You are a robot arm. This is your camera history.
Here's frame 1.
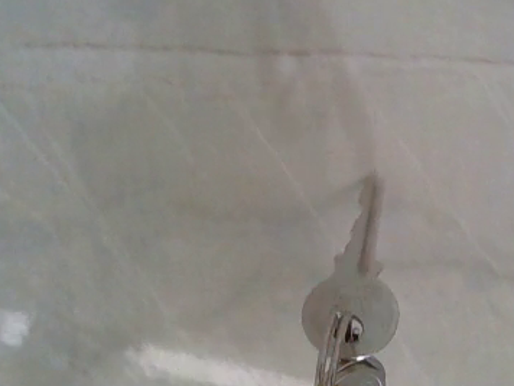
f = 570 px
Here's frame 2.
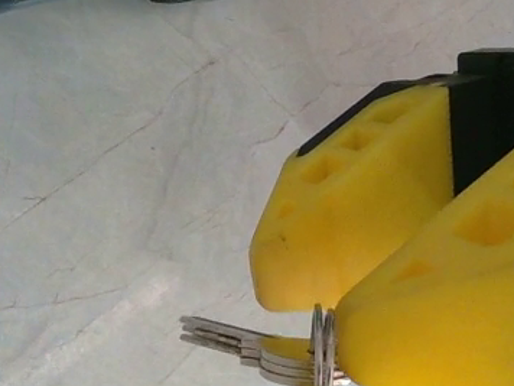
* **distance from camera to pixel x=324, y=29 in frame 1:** 10.6 centimeters
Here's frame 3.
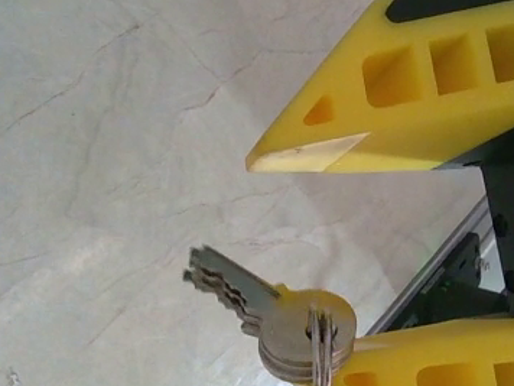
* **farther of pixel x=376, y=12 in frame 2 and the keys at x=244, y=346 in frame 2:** pixel x=376, y=12 in frame 2
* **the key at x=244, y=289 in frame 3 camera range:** 11.0 centimeters
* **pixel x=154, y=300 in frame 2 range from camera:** 25.4 centimeters
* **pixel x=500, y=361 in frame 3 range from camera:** 9.5 centimeters
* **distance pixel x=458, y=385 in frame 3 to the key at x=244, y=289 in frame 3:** 4.3 centimeters
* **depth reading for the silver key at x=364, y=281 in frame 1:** 12.2 centimeters
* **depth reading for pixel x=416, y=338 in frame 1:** 12.9 centimeters
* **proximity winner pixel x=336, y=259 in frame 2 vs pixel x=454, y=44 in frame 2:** pixel x=336, y=259 in frame 2
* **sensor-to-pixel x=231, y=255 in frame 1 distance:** 11.8 centimeters
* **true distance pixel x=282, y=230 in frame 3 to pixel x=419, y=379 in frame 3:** 25.6 centimeters
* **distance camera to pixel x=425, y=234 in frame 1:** 12.1 centimeters
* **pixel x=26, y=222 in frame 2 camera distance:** 21.4 centimeters
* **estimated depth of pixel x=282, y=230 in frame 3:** 35.9 centimeters
